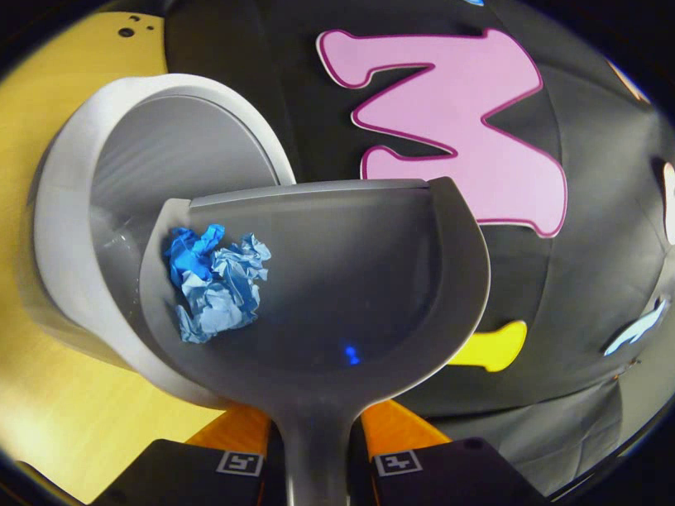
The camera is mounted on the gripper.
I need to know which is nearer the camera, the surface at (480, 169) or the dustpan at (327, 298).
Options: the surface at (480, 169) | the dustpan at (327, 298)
the dustpan at (327, 298)
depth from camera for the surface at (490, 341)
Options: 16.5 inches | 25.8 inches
16.5 inches
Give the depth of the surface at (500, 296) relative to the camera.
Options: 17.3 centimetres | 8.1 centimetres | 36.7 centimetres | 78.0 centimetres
36.7 centimetres
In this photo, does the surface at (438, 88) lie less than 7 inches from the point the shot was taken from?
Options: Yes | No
No
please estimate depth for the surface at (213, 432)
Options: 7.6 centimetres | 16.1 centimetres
7.6 centimetres
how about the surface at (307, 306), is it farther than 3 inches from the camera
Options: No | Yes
Yes
